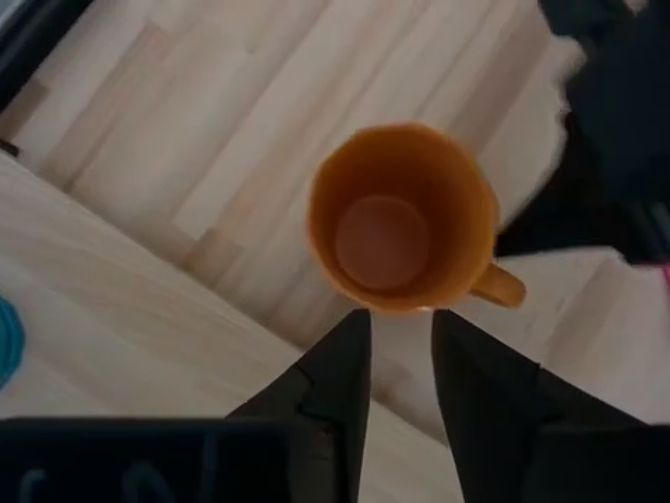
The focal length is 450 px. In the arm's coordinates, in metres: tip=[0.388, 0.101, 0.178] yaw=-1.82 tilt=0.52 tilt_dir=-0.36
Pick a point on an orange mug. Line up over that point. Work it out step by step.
Orange mug: at (404, 207)
Spot straight below the gripper: (360, 333)
Offset right in the picture ~ 0.028 m
Offset up in the picture ~ 0.081 m
Picture right, in the arm's axes = (cos(yaw), sin(yaw)) = (cos(-1.82), sin(-1.82)) = (-0.247, -0.969)
Picture up, in the arm's axes = (-sin(yaw), cos(yaw)) = (0.969, -0.247)
Move = offset right * picture right + offset up * picture up = 0.028 * (-0.247, -0.969) + 0.081 * (0.969, -0.247) = (0.072, -0.047) m
New position = tip + move = (0.388, 0.101) + (0.072, -0.047) = (0.460, 0.054) m
Distance to move = sqrt(0.072**2 + (-0.047)**2) = 0.086 m
Lined up before moving (within 0.02 m)? 0.086 >= 0.02, so no
